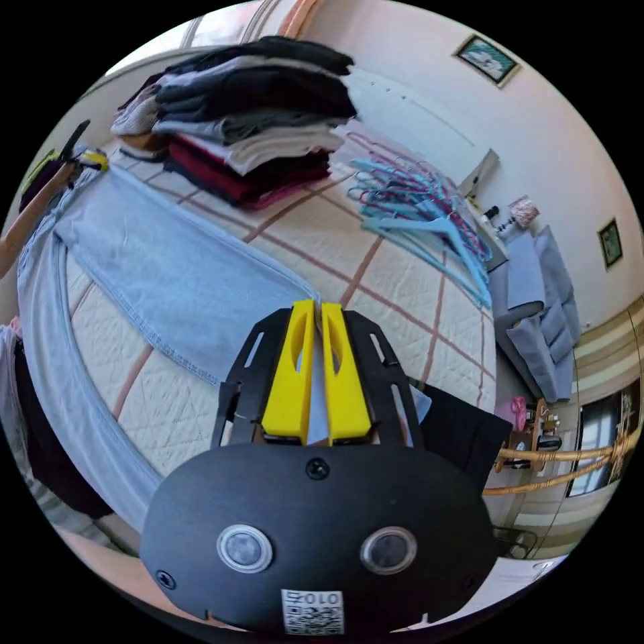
<question>i need the depth for pixel [185, 279]
A rough figure will do. Tell me briefly.</question>
<answer>Roughly 23cm.</answer>
<question>Of pixel [308, 486] and pixel [449, 390], which one is farther from the camera? Tell me briefly.</question>
<answer>Pixel [449, 390] is the more distant one.</answer>
<question>Please determine whether pixel [477, 416] is closer to the camera than pixel [171, 371].</question>
<answer>no</answer>
<question>Which is closer: pixel [457, 247], pixel [188, 380]? Tell me briefly.</question>
<answer>Pixel [188, 380], it seems.</answer>
<question>How much is the distance from pixel [449, 390] to pixel [477, 416]? A rough figure will do. Tell me briefly.</question>
<answer>About 11cm.</answer>
<question>Distance, pixel [171, 371] to pixel [185, 279]? A rough figure will do. Tell me briefly.</question>
<answer>About 13cm, straight-line.</answer>
